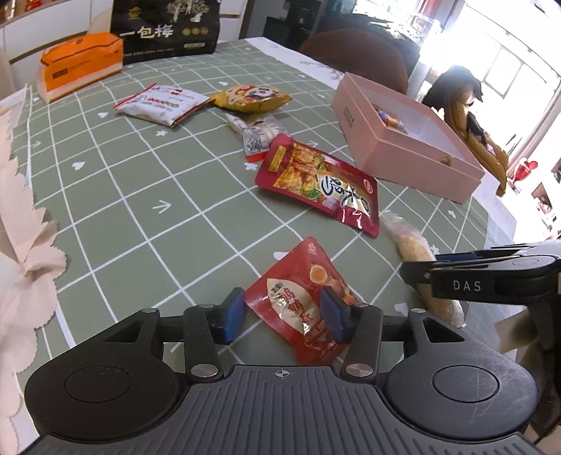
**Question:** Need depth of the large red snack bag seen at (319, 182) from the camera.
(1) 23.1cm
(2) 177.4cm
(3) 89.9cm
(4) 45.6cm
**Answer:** 1

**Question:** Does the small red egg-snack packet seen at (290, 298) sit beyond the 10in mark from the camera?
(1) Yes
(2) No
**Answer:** 2

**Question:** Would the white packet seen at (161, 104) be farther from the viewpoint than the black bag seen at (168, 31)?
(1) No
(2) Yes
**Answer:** 1

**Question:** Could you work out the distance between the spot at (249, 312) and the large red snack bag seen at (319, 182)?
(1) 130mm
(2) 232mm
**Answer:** 1

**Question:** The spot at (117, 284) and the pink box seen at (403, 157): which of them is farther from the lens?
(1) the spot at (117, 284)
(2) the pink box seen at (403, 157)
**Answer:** 2

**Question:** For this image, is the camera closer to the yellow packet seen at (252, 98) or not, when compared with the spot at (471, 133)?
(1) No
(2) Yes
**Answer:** 2

